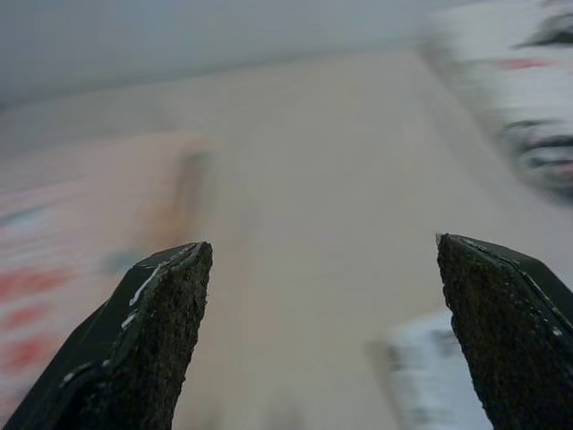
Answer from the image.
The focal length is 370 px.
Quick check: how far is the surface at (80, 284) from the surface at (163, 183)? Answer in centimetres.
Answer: 21.0cm
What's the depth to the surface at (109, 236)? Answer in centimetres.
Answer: 41.7cm
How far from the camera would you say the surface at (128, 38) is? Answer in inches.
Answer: 33.1in
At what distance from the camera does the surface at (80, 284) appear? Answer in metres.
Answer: 0.362m
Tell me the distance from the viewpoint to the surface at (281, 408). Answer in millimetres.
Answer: 385mm
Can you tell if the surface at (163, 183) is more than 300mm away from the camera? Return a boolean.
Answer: true
